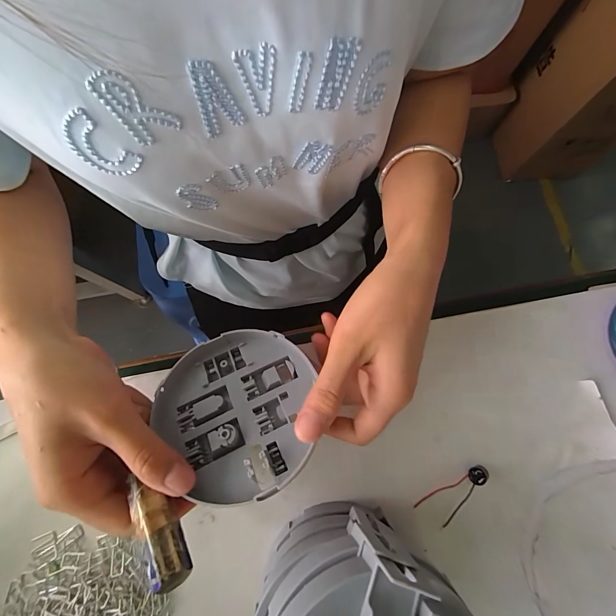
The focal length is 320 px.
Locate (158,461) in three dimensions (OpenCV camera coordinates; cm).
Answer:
(-7.9, 8.1, 17.0)

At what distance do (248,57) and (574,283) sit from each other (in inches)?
11.72

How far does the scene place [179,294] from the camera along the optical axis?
1.934 feet

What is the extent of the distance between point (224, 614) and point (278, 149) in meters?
0.303

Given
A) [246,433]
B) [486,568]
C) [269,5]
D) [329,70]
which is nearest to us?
[269,5]

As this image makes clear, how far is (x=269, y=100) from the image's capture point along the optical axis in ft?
0.517

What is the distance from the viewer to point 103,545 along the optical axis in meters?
0.223

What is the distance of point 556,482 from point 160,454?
0.903ft

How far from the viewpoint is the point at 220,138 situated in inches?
6.66

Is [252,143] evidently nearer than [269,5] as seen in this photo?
No

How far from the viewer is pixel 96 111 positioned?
143 millimetres

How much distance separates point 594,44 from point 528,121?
0.224 meters

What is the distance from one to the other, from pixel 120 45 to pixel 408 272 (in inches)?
6.47

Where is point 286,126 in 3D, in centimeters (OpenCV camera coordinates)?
(-1.1, -9.6, 17.0)

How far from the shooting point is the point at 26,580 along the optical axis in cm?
21.7

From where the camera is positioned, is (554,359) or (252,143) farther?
(554,359)

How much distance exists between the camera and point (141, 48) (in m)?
0.131

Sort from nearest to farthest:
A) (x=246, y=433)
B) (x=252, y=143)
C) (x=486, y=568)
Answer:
(x=252, y=143) < (x=246, y=433) < (x=486, y=568)

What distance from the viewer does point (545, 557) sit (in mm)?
224

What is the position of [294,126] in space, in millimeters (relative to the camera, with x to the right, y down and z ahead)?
(-7, -97, 171)

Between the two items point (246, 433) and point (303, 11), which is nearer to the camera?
point (303, 11)

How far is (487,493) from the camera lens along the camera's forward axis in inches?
9.51

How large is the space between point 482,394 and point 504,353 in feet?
0.125
